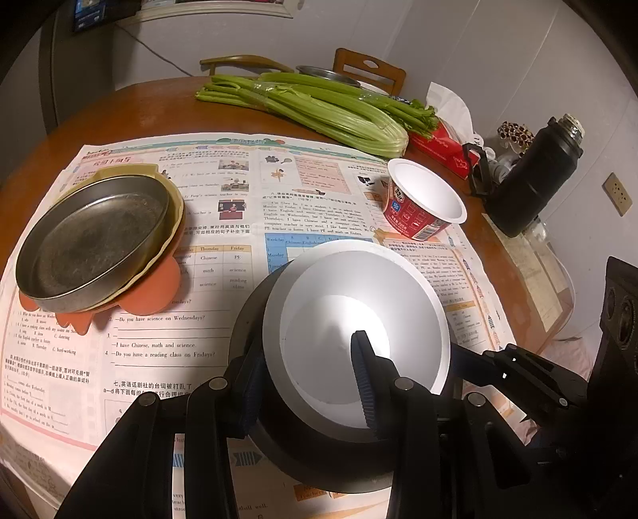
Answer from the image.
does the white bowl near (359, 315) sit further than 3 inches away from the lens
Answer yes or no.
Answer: yes
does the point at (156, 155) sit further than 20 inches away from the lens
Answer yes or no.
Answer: no
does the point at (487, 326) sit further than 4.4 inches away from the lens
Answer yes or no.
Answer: yes
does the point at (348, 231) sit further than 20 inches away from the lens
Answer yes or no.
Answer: no
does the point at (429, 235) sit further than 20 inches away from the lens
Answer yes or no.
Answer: no
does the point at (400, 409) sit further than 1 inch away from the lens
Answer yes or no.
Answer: yes
